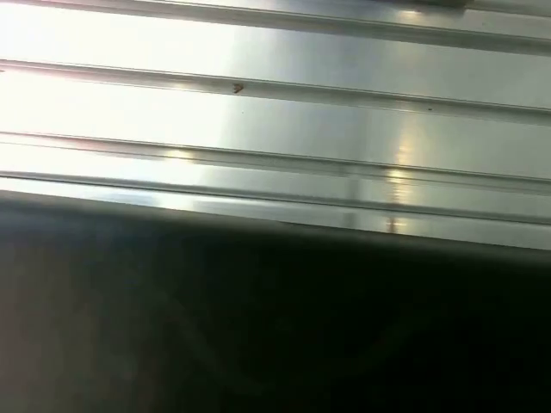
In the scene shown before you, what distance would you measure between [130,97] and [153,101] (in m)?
0.013

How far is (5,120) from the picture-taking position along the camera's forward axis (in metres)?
0.190

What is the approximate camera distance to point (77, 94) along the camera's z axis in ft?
0.631

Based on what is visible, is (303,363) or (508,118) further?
(508,118)

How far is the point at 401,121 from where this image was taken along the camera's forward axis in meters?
0.195

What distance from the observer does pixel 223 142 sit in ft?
0.636

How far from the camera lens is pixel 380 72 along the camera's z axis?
0.194 metres

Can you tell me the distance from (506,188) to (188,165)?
0.184 metres

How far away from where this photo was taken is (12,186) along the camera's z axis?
191 mm

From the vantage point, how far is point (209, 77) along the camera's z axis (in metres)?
0.194

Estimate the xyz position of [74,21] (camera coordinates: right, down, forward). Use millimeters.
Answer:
(-115, -108, 192)

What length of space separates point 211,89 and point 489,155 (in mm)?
165

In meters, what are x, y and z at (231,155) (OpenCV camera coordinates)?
(-0.025, -0.032, 0.195)

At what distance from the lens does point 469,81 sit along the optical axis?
0.194 meters

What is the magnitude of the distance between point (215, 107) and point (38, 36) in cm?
10.9

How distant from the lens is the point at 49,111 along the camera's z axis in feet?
0.629

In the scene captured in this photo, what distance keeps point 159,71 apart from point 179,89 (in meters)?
0.015

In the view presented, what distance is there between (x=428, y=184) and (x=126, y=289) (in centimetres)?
17.6

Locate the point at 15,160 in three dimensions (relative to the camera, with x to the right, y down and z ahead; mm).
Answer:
(-148, -28, 191)
